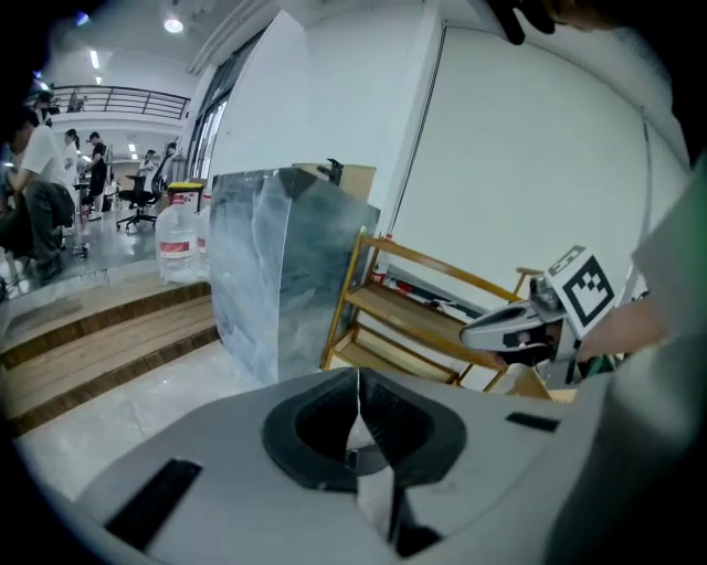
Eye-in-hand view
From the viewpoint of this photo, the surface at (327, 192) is 38.5 centimetres away.
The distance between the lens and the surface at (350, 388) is 9.3 centimetres.
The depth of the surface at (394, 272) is 95.2 centimetres.
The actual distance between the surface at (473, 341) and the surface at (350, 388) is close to 17.4 centimetres.
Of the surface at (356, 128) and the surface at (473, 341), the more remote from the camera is the surface at (356, 128).
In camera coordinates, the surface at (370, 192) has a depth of 76.3 centimetres.
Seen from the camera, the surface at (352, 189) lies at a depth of 78.9 centimetres.
